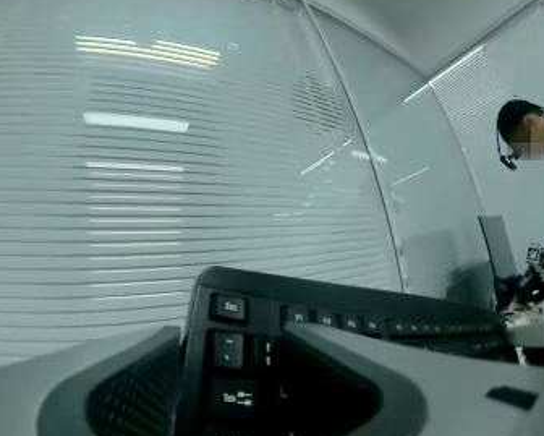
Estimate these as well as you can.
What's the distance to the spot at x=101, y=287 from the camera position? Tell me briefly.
Close to 0.299 m.
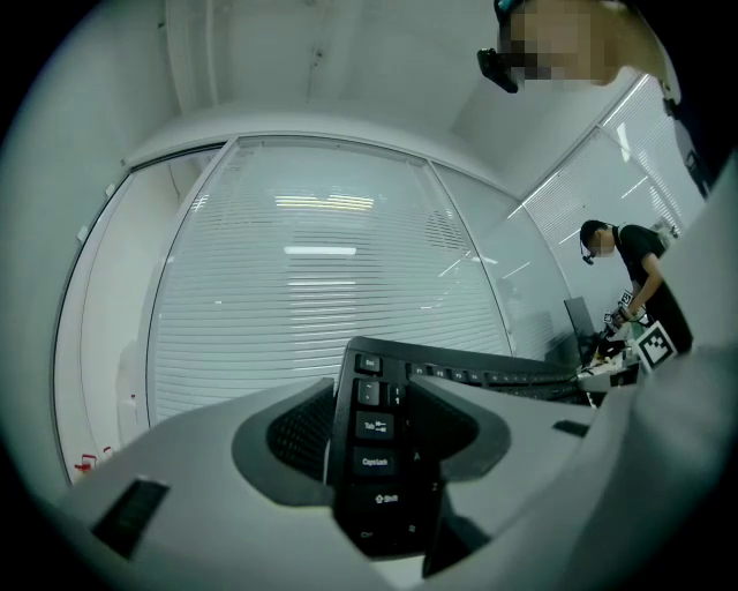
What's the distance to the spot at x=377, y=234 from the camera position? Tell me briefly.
Close to 0.605 m.
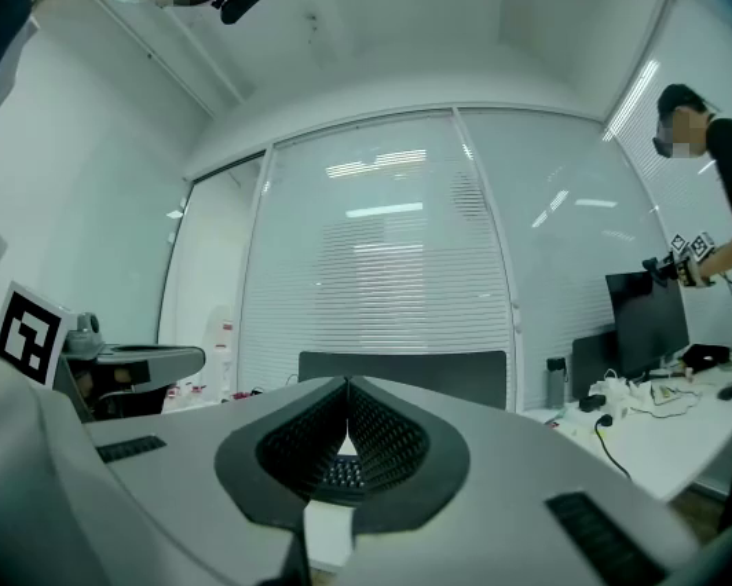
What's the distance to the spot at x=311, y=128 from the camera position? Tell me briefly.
Close to 1.053 m.
